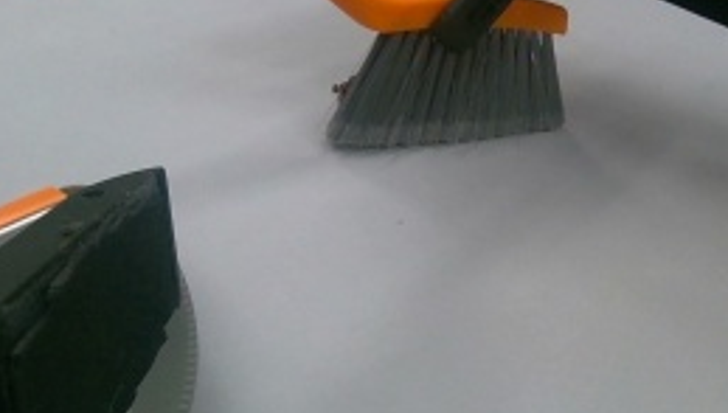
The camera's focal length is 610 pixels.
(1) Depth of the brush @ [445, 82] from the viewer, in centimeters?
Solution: 31 cm
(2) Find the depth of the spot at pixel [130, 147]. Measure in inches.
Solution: 11 in
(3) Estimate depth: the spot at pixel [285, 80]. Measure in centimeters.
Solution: 35 cm
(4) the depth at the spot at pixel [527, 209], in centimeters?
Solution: 30 cm
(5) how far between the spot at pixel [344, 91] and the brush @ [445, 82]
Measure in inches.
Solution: 2 in
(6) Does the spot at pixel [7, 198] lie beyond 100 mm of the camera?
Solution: Yes
